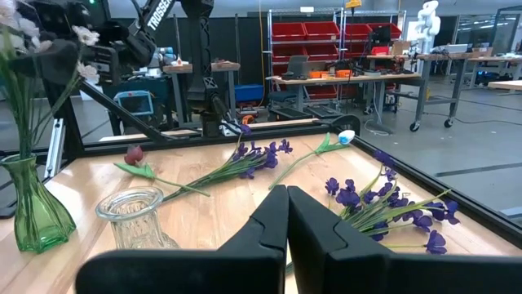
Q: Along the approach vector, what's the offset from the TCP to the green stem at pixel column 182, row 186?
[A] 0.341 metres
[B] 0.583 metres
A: A
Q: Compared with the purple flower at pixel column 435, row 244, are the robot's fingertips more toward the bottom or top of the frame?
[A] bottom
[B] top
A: B
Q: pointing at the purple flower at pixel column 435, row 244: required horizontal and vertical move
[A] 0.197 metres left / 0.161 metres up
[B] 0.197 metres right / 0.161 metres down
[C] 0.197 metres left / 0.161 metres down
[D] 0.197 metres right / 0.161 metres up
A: B
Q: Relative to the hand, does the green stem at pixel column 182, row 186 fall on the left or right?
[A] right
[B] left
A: B
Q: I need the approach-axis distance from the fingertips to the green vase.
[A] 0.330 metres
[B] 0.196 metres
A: B
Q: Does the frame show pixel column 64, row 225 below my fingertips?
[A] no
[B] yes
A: B
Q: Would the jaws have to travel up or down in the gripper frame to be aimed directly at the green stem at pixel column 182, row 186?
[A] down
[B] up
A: A
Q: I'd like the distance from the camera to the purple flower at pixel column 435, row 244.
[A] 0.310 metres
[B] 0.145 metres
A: A
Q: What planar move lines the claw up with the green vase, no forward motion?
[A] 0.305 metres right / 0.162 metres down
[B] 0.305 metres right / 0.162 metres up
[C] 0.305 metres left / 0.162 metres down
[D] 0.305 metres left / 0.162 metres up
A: C
